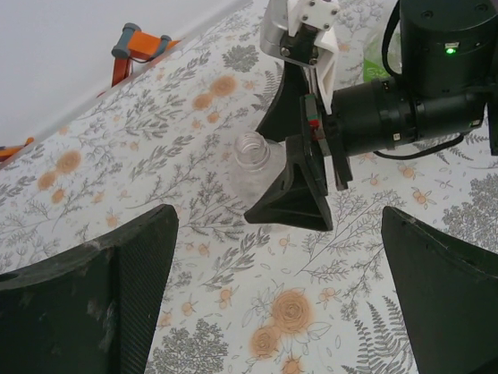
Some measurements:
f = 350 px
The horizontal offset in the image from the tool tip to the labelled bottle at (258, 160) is 0.7 inches to the left.
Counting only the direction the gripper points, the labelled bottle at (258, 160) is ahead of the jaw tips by 4.7 inches.
